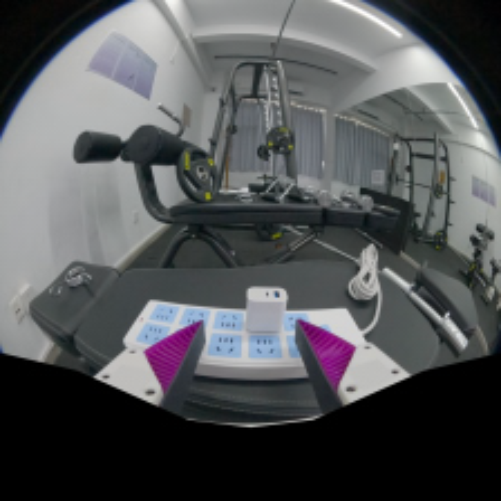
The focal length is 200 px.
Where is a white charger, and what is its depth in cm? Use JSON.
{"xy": [267, 307], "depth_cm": 20.7}
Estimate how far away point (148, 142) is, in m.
0.483
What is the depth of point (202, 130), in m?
3.286
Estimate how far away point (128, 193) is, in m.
1.306
